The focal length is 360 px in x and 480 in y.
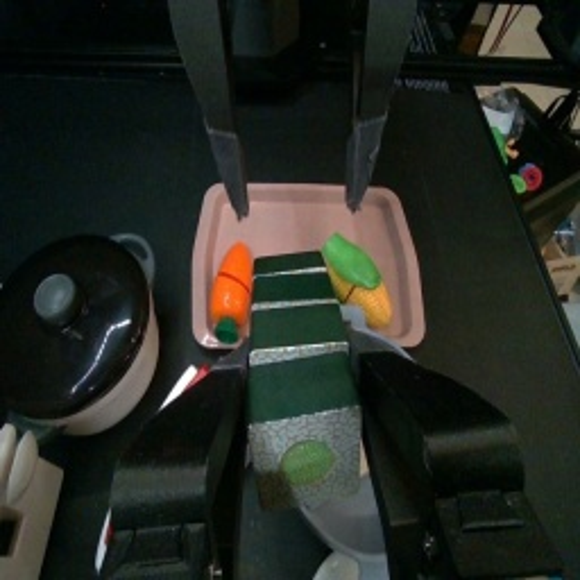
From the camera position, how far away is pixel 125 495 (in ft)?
0.227

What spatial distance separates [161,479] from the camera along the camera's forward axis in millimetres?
70

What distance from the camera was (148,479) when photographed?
0.231 ft

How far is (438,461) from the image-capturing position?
7.2 cm

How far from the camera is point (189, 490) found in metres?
0.070

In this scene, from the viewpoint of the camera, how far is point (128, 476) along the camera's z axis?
71 mm

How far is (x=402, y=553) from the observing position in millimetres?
99

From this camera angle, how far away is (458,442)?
0.073 meters

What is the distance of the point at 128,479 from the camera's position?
0.070 metres
